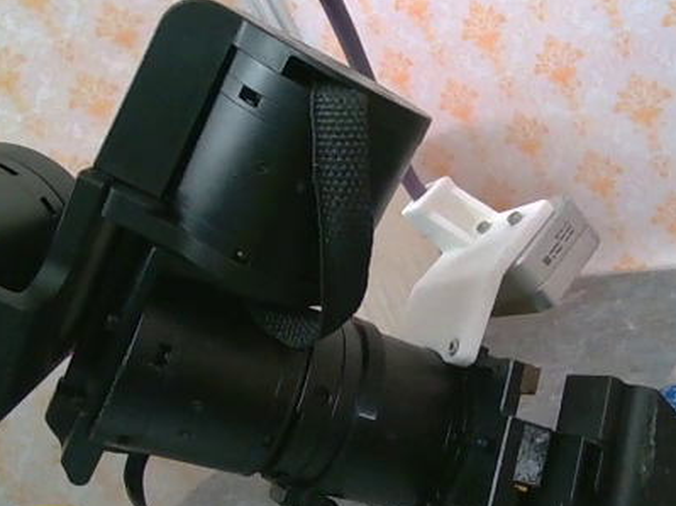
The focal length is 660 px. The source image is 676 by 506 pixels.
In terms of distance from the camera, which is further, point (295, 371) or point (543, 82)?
point (543, 82)

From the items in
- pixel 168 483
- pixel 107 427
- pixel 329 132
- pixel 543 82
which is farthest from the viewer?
pixel 168 483

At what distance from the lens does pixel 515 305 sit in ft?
0.79

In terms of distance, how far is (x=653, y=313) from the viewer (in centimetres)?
56.3

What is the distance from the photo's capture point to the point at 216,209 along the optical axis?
165 millimetres

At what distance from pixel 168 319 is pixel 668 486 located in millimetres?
155

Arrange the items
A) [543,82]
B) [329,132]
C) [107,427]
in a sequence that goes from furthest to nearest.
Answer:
1. [543,82]
2. [107,427]
3. [329,132]

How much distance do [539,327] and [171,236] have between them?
1.783 ft

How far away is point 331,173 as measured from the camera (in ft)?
0.52

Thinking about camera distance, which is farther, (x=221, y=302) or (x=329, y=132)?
(x=221, y=302)

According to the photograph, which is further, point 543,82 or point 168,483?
point 168,483

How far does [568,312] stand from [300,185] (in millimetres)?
544

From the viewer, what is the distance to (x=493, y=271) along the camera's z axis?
0.743ft

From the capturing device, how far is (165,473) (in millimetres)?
763

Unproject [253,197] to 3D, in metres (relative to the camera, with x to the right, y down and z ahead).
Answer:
(-0.020, -0.013, 0.162)

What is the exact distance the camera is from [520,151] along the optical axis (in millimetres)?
741

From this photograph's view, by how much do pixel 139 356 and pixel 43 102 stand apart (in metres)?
0.65

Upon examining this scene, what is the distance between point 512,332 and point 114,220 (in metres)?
0.56

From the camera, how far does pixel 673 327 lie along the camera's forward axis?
0.53 m

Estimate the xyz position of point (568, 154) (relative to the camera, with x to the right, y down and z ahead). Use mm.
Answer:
(249, -107, 698)

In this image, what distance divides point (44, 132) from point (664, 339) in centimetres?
64.5

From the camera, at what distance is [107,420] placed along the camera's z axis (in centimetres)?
17.6

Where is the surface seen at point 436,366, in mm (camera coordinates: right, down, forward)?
(33, 38, 216)
